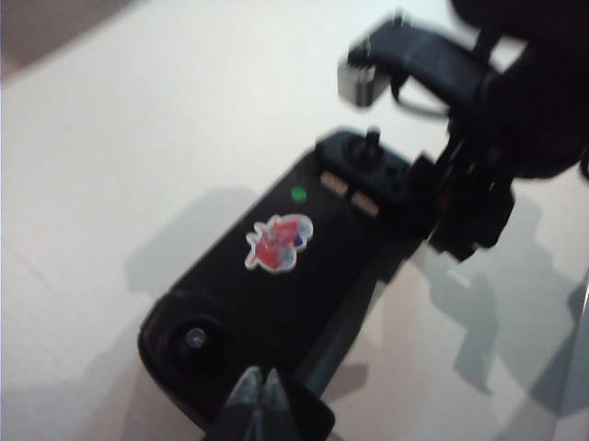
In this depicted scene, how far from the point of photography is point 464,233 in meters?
0.221

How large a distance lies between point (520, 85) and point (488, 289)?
0.168m

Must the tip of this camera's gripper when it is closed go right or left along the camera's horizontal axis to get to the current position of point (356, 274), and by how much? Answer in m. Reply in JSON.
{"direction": "right", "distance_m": 0.042}

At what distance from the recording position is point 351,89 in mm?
234

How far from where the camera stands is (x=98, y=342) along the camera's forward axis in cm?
22.2

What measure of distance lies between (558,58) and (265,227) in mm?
166

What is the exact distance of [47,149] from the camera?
26.9 cm

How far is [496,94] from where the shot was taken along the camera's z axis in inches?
7.75

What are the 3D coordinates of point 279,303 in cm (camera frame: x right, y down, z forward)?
(-1.2, 4.5, 22.7)

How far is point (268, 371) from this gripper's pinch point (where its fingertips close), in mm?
109

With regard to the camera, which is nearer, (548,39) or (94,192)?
(548,39)

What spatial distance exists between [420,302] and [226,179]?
0.522ft

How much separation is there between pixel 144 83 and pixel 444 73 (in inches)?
8.70

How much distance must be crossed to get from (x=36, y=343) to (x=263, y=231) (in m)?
0.131

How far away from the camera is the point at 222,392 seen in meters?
0.189

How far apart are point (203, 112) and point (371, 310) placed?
7.53 inches

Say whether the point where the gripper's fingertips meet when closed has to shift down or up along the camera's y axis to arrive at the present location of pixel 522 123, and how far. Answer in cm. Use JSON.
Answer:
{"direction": "up", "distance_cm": 8.3}

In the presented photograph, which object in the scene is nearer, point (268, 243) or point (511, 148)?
point (511, 148)

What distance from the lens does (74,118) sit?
28.6 centimetres

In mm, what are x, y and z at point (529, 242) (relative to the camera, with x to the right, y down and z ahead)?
(184, 16, 341)

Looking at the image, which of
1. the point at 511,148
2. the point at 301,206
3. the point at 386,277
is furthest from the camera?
the point at 386,277

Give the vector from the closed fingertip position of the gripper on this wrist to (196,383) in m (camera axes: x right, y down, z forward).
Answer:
(-0.038, 0.035, 0.094)

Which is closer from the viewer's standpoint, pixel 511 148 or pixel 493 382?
pixel 511 148

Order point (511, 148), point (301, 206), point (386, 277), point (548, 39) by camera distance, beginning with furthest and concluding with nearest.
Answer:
point (386, 277)
point (301, 206)
point (511, 148)
point (548, 39)

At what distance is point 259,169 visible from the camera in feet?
1.004

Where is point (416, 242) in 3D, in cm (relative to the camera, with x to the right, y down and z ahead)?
(8.3, 1.5, 30.3)

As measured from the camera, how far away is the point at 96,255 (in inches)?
9.62
